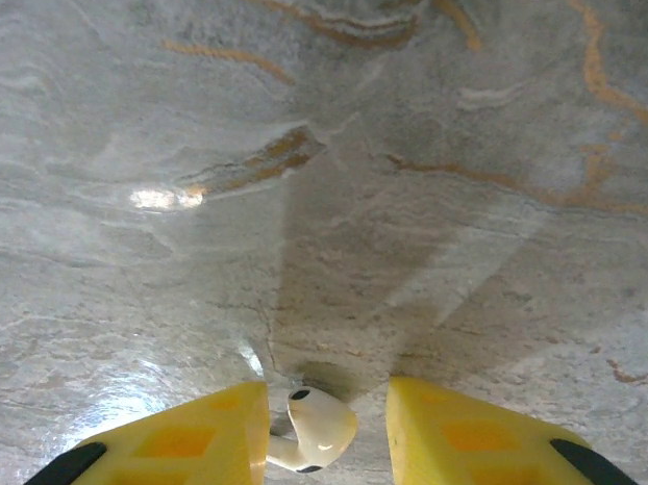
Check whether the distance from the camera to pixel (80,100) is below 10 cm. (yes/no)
Yes

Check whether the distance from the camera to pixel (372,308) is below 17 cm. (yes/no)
Yes

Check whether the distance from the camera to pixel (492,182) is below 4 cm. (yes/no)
No

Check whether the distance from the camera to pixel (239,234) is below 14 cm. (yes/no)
Yes

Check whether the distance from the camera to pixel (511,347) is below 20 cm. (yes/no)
Yes

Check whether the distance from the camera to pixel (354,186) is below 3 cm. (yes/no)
No

